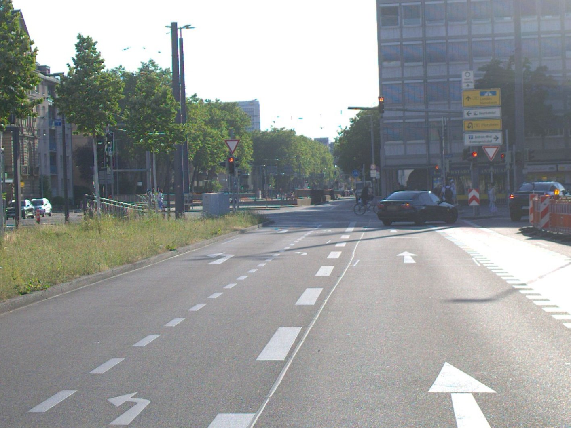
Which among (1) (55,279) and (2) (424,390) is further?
(1) (55,279)

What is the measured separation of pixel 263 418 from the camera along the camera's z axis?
936 cm

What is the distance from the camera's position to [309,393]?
10.6m

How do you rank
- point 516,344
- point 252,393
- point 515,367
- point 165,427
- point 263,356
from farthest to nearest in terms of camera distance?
point 516,344 > point 263,356 > point 515,367 > point 252,393 > point 165,427

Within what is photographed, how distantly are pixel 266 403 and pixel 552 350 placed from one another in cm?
421

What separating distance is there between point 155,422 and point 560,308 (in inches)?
381

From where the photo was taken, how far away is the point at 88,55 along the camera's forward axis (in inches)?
1502

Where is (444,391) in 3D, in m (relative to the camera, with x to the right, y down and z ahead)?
(1.21, 1.34, 10.58)

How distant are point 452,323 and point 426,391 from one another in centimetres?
537

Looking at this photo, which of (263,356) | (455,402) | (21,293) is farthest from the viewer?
(21,293)

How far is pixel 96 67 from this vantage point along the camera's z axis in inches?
1497

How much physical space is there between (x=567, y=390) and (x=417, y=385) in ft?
3.74

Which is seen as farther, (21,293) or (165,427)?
(21,293)

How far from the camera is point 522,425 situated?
355 inches

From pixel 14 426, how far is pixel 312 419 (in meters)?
1.97

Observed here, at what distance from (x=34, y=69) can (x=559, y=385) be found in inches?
763

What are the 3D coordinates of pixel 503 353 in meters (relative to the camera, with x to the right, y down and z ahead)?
(2.05, 1.31, 13.09)

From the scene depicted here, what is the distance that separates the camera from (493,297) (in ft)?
64.3

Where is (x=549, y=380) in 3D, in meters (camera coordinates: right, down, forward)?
(2.12, 1.33, 11.18)

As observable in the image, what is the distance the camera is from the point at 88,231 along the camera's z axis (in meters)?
35.3

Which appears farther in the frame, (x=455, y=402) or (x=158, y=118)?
(x=158, y=118)

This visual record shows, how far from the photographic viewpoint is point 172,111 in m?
48.0

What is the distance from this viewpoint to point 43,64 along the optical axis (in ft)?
92.9
